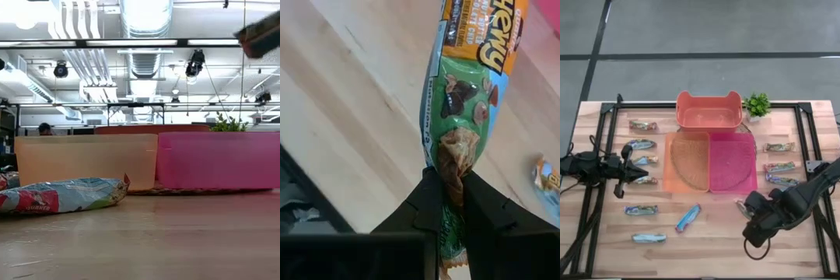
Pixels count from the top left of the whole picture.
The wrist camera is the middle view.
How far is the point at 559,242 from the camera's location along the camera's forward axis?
35 millimetres

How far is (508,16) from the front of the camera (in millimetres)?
91

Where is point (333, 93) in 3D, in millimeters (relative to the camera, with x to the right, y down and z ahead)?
(-95, -52, 284)

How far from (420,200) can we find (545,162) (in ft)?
0.72

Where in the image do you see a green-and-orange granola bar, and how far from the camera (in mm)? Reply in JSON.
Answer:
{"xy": [466, 85], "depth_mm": 90}

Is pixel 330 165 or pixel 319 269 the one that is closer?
pixel 319 269

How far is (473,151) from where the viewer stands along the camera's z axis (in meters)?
0.09

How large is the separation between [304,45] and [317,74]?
3.3 cm

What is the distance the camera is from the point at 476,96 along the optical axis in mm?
90

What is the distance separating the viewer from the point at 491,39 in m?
0.09

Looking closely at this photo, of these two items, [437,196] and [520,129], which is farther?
[520,129]

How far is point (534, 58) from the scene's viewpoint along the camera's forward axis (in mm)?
239

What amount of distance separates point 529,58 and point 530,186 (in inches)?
5.13

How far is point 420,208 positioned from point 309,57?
26.7 cm

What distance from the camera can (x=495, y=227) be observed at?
6.0cm

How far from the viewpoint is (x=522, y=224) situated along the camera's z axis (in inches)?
2.38

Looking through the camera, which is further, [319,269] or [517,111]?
[517,111]

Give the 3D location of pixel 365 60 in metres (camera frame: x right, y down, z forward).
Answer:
(-0.058, -0.084, 0.271)
